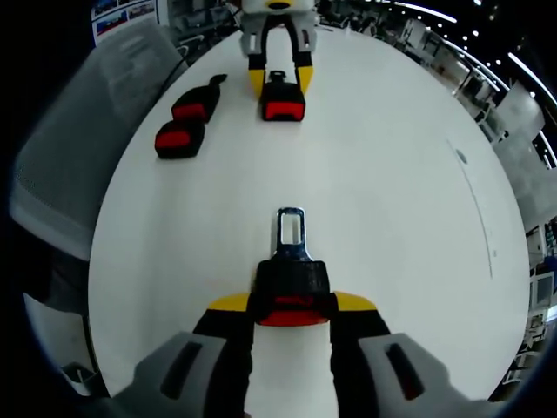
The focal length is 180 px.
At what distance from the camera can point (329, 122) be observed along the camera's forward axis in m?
0.21

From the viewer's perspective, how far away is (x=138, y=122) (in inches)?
8.38

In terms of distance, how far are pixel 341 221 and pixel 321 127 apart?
4.81 inches

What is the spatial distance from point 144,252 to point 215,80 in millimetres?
283

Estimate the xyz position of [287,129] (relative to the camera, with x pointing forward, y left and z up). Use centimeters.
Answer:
(19.8, -0.4, 9.7)

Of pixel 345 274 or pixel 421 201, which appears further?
pixel 421 201

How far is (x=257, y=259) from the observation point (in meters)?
0.14

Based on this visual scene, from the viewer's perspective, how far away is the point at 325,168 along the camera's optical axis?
179 millimetres

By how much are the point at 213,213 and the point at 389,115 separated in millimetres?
307

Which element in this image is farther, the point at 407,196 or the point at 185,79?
the point at 185,79

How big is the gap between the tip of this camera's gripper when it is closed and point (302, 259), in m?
0.03

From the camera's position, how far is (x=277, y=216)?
154mm

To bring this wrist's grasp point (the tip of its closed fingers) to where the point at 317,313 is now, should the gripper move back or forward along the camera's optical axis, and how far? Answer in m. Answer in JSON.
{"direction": "back", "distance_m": 0.022}

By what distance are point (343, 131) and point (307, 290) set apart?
0.19 metres

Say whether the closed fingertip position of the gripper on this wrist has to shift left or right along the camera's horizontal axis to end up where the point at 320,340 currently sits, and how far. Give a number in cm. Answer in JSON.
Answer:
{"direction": "right", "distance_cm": 2.4}

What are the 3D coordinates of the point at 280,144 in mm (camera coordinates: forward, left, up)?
(187, 4, 73)

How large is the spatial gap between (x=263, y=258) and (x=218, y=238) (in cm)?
4.0

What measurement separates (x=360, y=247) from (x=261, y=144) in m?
0.14

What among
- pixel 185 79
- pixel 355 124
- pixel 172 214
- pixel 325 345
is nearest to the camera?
pixel 325 345

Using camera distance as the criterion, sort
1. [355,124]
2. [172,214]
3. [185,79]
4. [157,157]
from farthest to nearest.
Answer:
[185,79] → [355,124] → [157,157] → [172,214]

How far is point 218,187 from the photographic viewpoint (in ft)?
0.53

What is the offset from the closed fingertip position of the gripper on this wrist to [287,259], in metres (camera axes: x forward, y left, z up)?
(0.010, 0.002, 0.027)

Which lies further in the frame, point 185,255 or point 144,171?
point 144,171

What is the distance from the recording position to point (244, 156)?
0.18 m

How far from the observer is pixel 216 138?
0.607ft

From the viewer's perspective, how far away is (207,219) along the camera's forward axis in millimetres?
148

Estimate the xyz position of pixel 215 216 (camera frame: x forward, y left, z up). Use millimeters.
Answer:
(150, 59, -2)
